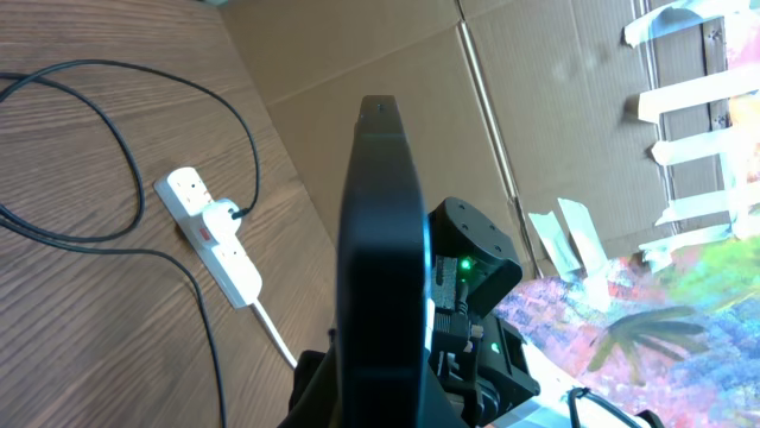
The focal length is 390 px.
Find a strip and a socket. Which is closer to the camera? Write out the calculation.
Strip: pixel (734, 82), depth: about 71.8 cm
Socket: pixel (202, 214), depth: about 47.3 cm
Depths: 47.3 < 71.8
Closer: socket
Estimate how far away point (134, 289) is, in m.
0.409
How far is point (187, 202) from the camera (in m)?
0.487
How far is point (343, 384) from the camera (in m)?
0.060
